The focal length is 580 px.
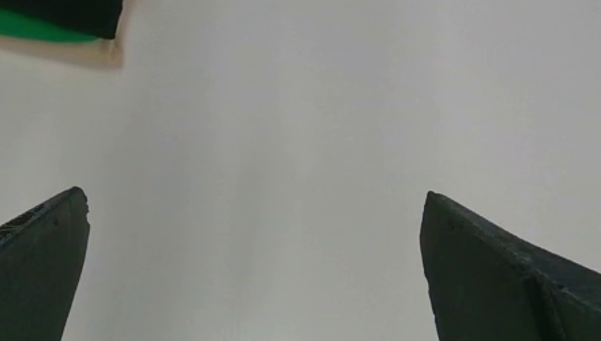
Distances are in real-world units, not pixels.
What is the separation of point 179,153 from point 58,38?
115 mm

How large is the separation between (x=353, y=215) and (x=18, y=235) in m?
0.37

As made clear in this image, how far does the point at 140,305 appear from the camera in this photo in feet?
1.24

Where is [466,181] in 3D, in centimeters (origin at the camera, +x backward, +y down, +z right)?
(-52.6, 0.9, 14.5)

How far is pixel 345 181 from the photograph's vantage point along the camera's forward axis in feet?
1.55

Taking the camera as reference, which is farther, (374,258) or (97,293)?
(374,258)

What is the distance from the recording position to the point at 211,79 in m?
0.44

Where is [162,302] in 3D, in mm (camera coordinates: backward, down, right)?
(-384, 87, -92)

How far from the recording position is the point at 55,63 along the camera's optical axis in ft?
1.29

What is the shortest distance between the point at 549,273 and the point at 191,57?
1.246 ft

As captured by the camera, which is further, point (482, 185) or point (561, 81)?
point (561, 81)

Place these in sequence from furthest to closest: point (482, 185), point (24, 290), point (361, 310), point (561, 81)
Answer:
point (561, 81) > point (482, 185) > point (361, 310) > point (24, 290)

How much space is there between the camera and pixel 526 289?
9.6cm

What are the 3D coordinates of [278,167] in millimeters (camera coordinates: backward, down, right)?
(-449, -3, -18)

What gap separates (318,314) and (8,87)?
10.63 inches

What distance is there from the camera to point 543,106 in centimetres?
59.6

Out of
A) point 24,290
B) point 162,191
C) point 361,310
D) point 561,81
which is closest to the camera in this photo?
point 24,290

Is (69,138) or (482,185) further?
(482,185)

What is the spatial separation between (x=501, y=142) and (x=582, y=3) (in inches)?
9.58

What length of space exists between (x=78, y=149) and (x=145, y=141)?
0.153 feet

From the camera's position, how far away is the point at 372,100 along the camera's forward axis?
0.51 metres

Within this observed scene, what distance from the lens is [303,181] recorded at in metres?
0.46

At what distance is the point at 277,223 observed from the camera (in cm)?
43.6
